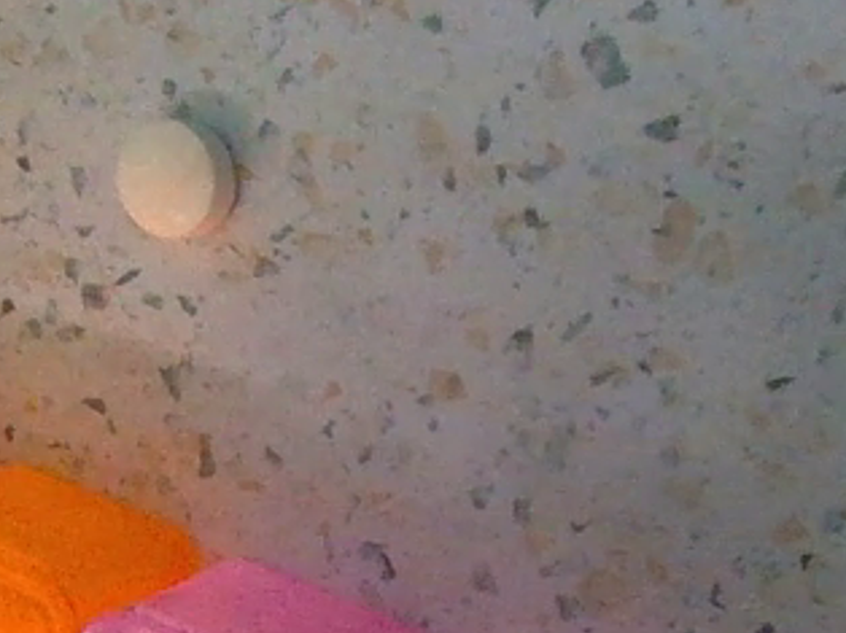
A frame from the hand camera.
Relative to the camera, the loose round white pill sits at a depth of 0.10 m.
